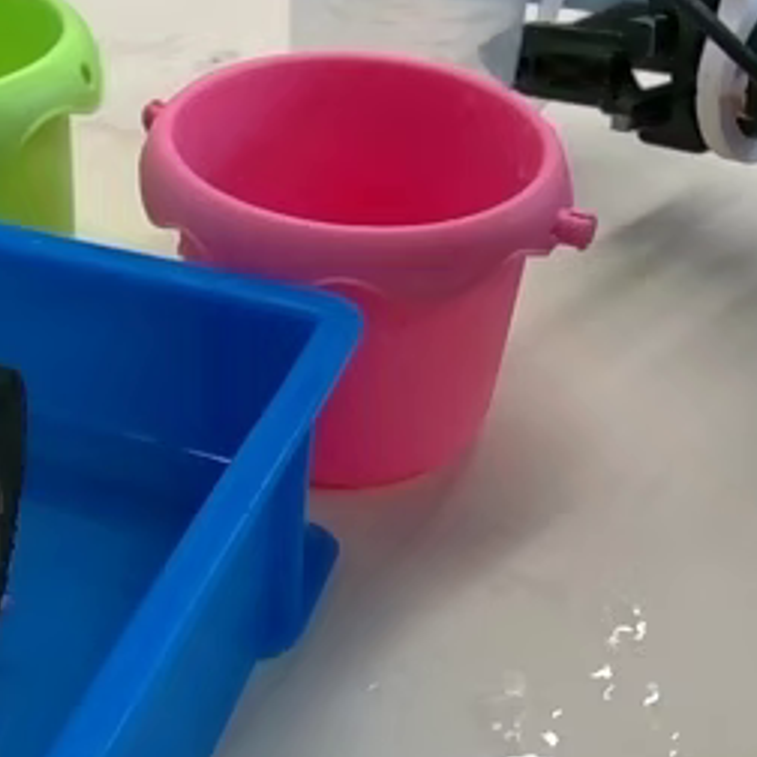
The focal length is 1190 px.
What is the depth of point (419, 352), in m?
0.306
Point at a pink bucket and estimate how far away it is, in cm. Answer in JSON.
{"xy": [395, 181], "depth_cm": 37.0}
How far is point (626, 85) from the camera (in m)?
0.460
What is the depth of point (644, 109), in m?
0.460
